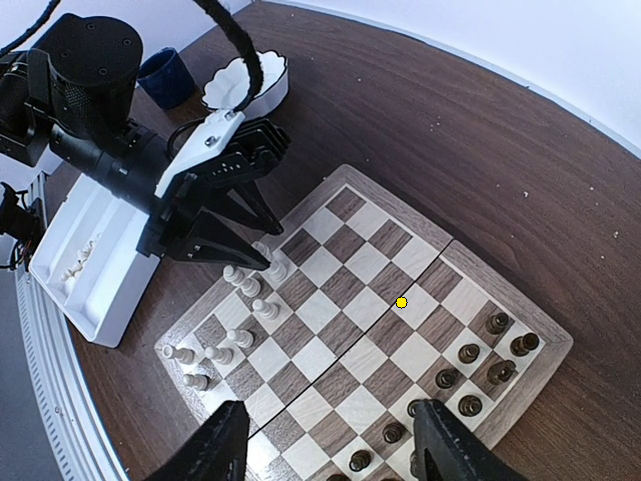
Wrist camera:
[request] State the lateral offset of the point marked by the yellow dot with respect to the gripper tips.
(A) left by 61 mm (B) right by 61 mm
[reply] B
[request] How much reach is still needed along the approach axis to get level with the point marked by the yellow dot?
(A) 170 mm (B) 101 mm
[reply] A
